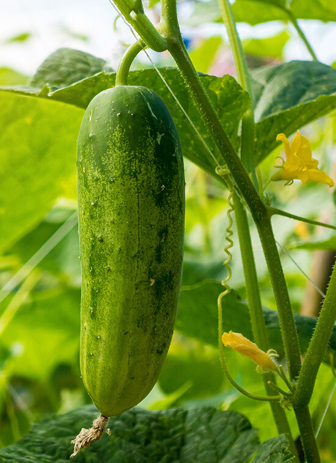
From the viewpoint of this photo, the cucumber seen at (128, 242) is 40.2cm away.
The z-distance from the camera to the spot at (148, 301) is 40.2cm.
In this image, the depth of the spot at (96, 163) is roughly 41.2cm.
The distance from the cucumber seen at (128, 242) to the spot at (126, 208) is 1.7cm.
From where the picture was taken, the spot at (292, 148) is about 45.6cm away.
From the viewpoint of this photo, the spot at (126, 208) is 40.2cm away.
